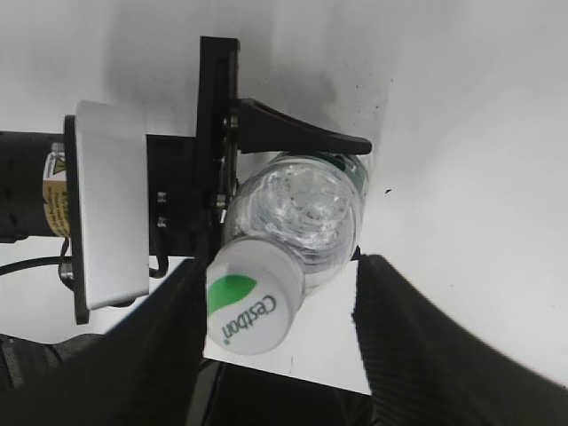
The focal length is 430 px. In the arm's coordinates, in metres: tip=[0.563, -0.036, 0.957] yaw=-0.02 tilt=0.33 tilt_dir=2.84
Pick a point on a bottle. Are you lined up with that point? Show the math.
Bottle: at (295, 216)
Where the gripper would land: (290, 273)
Error right in the image ≈ -0.015 m
Error up in the image ≈ -0.006 m (as if seen from straight overhead; perspective puts the point's pixel above the landing spot)
Image right, in the arm's axes = (cos(yaw), sin(yaw)) = (cos(-0.02), sin(-0.02)) = (1.000, -0.020)
Image up, in the arm's axes = (-sin(yaw), cos(yaw)) = (0.020, 1.000)
Move = error right * image right + error up * image up = -0.015 * (1.000, -0.020) + (-0.006) * (0.020, 1.000) = (-0.015, -0.006) m
New position = tip + move = (0.563, -0.036) + (-0.015, -0.006) = (0.548, -0.042) m
Length of the move = sqrt((-0.015)^2 + (-0.006)^2) = 0.016 m
Lined up (within 0.02 m)? 0.016 < 0.02, so yes
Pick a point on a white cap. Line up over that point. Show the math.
White cap: at (255, 280)
Where the gripper would land: (290, 273)
Error right in the image ≈ -0.008 m
Error up in the image ≈ 0.001 m
Image right, in the arm's axes = (cos(yaw), sin(yaw)) = (cos(-0.02), sin(-0.02)) = (1.000, -0.020)
Image up, in the arm's axes = (-sin(yaw), cos(yaw)) = (0.020, 1.000)
Move = error right * image right + error up * image up = -0.008 * (1.000, -0.020) + 0.001 * (0.020, 1.000) = (-0.008, 0.001) m
New position = tip + move = (0.563, -0.036) + (-0.008, 0.001) = (0.555, -0.035) m
Length of the move = sqrt((-0.008)^2 + 0.001^2) = 0.008 m
Lined up before moving (within 0.02 m)? 0.008 < 0.02, so yes
